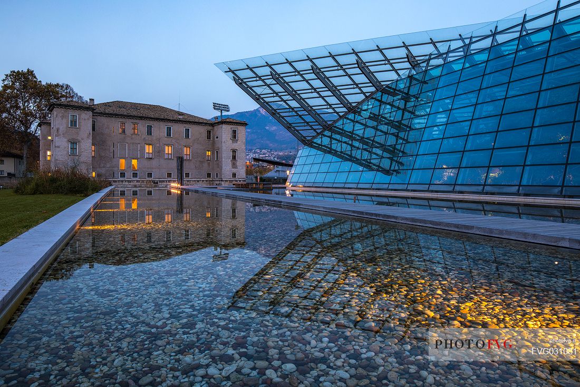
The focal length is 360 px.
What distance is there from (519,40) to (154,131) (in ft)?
172

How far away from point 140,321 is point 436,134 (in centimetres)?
2558

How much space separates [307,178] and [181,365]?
3632cm

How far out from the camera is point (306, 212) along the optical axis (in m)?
15.5

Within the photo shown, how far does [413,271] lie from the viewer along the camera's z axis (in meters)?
5.83

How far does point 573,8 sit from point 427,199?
13.4 m

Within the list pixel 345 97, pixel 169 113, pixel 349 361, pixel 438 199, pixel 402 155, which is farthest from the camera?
pixel 169 113

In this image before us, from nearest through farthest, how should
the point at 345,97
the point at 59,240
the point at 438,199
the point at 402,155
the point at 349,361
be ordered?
the point at 349,361, the point at 59,240, the point at 438,199, the point at 402,155, the point at 345,97

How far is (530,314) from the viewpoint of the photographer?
3990 mm

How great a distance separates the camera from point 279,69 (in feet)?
107

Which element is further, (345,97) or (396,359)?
(345,97)

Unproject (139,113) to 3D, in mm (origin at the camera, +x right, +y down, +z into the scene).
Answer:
(-24765, -13275, 59812)

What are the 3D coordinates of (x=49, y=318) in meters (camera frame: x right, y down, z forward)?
(-2.49, 1.30, 3.76)

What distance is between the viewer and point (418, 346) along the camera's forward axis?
3201mm

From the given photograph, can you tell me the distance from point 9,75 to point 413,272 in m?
70.4

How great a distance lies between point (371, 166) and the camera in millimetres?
30547

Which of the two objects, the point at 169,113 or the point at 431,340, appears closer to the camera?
the point at 431,340

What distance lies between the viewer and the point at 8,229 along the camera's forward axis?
29.3 ft

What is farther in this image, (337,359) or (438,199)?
(438,199)

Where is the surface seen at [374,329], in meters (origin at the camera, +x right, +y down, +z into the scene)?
(0.83, 1.34, 3.55)

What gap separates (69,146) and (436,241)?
5489 centimetres

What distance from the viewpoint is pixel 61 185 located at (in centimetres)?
2653

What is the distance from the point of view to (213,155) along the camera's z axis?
64.9m
